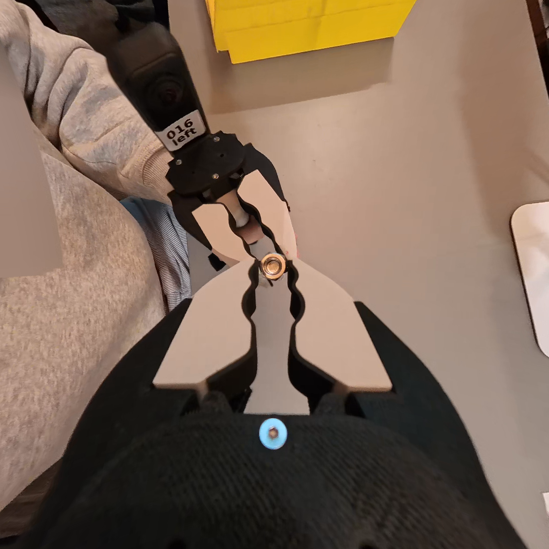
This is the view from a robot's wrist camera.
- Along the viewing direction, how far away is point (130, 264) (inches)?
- Around 11.3 inches.
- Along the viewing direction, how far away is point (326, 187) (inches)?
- I'd say 13.6 inches.
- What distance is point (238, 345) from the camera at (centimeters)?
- Approximately 7.5 centimeters.
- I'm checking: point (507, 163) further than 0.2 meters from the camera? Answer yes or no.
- yes
